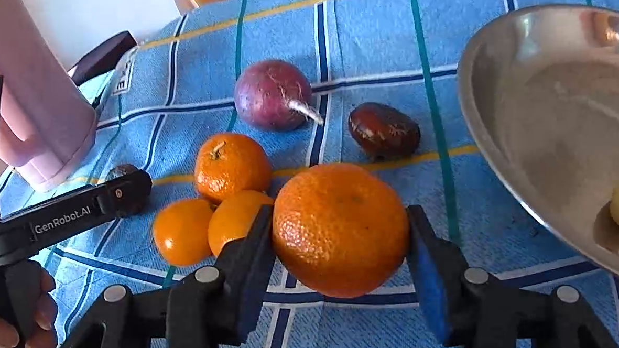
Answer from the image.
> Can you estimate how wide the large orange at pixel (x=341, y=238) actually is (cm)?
4.6 centimeters
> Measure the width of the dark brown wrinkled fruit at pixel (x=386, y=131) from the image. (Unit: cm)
3.8 centimeters
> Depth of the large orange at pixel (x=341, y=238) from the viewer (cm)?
9.0 centimeters
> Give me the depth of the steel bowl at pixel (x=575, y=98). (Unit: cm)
17.6 centimeters
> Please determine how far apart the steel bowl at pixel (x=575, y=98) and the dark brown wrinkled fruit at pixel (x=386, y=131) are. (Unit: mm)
139 millimeters
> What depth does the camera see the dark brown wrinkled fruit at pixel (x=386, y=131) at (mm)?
167 millimeters
